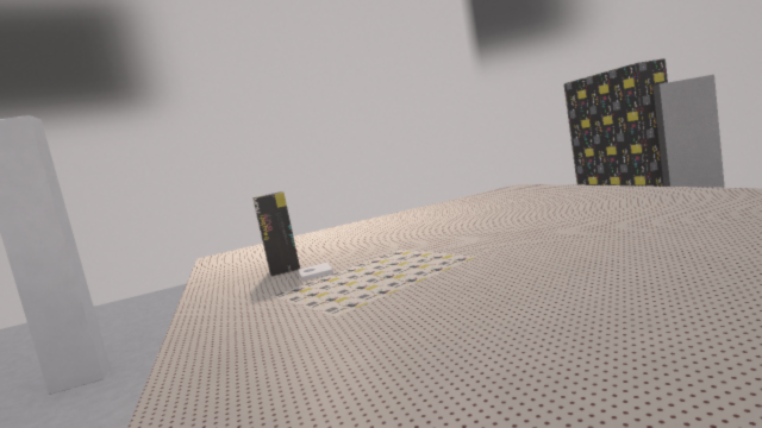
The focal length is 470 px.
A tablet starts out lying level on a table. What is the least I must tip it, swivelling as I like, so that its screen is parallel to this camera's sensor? 82 deg
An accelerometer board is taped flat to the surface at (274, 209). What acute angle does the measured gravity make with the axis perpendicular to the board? 90 deg
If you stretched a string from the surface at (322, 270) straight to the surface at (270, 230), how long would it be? 147mm
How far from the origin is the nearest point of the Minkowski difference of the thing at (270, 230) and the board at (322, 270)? 33mm
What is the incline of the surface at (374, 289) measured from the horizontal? 0 deg
